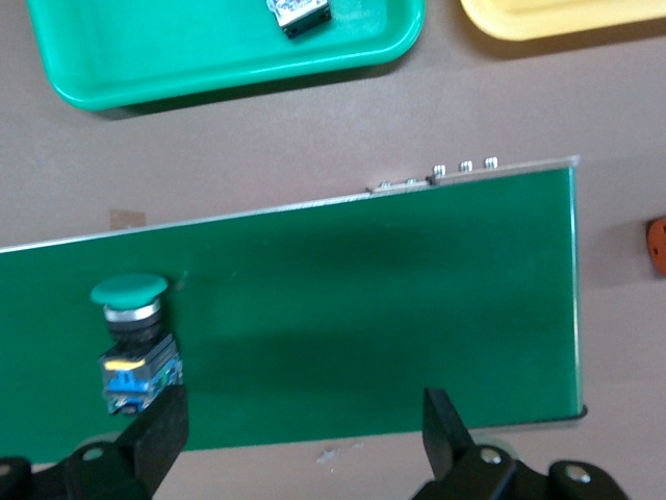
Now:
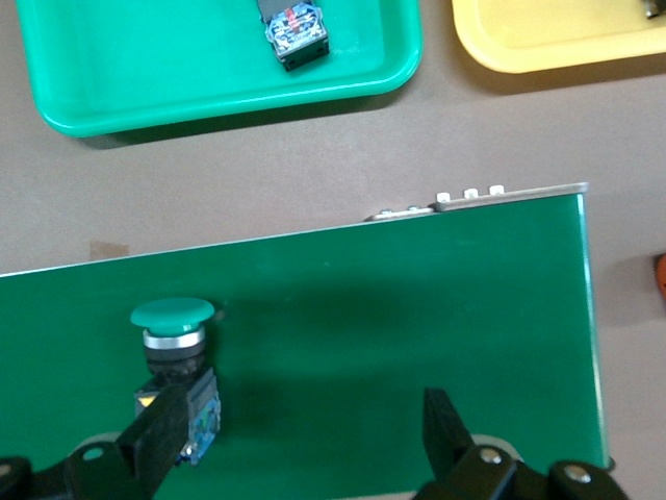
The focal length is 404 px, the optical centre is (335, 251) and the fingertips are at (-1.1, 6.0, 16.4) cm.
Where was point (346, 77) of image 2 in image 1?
[348, 45]
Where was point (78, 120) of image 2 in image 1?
[89, 93]
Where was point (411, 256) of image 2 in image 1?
[406, 228]
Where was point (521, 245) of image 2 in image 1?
[512, 217]
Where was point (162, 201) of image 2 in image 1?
[174, 170]
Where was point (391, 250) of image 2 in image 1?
[388, 222]
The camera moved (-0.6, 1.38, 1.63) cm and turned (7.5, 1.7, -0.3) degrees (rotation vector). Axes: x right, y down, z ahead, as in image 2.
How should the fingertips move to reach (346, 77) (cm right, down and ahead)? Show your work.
Same point in image 1: (348, 45)
Lens distortion: small
Without the rotation = (348, 45) rotated by (-7.5, -1.7, 0.3) degrees = (336, 108)
Disparity in y = 108 − 77 = 31 px
Pixels from centre = 108 − 251 = -143 px
Depth = (focal length × move down − pixels from centre × move ahead) / disparity = (404 × 1.38 − (-143) × 1.63) / 31 = (557.52 − (-233.09)) / 31 = 790.61 / 31 = 25.5 cm
Right of the camera = (x − centre x) × depth / focal length = (346 − 335) × 25.5 / 404 = 0.7 cm
Down from the camera = (y − centre y) × depth / focal length = (77 − 251) × 25.5 / 404 = -11.0 cm
Offset = (right, down, depth) − fingertips = (0.7, -11.0, 25.5) − (-1.1, 6.0, 16.4) = (1.8, -17.0, 9.1) cm
Between the fingers? no
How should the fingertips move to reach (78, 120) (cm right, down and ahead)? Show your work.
Same point in image 1: (89, 93)
Lens distortion: small
Without the rotation = (89, 93) rotated by (-7.5, -1.7, 0.3) degrees = (84, 148)
Disparity in y = 148 − 120 = 28 px
Pixels from centre = 148 − 251 = -103 px
Depth = (focal length × move down − pixels from centre × move ahead) / disparity = (404 × 1.38 − (-103) × 1.63) / 28 = (557.52 − (-167.89)) / 28 = 725.41 / 28 = 25.9 cm
Right of the camera ≈ -16.7 cm
Down from the camera ≈ -8.5 cm
Offset = (right, down, depth) − fingertips = (-16.7, -8.5, 25.9) − (-1.1, 6.0, 16.4) = (-15.6, -14.5, 9.5) cm
Between the fingers? no
